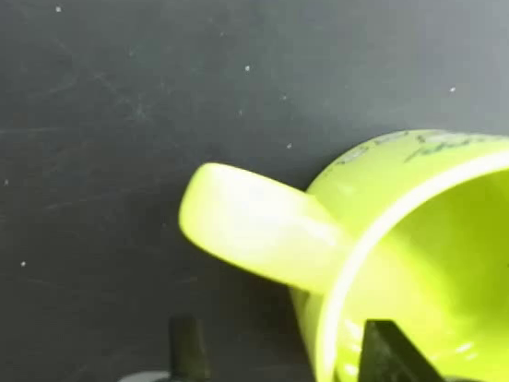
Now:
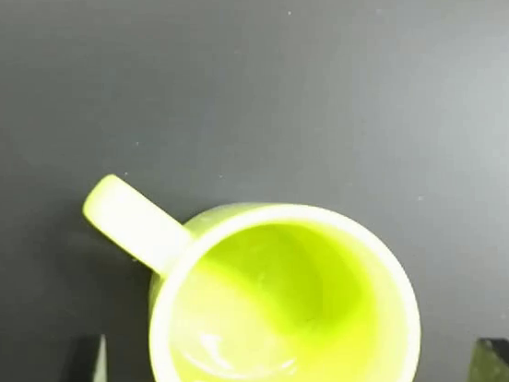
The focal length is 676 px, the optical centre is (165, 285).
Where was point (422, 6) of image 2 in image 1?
out of view
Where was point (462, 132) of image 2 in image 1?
out of view
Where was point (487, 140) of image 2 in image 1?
out of view
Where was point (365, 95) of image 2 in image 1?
out of view
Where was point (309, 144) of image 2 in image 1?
out of view
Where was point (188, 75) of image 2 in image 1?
out of view
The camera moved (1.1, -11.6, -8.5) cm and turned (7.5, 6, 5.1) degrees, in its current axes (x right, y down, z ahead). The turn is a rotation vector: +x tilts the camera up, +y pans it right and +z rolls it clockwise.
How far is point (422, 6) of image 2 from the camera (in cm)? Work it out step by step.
Match in image 1: out of view, so can't triangulate
Depth ≈ 29.2 cm
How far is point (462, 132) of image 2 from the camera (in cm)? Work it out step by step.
Match in image 1: out of view, so can't triangulate
Depth ≈ 30.1 cm
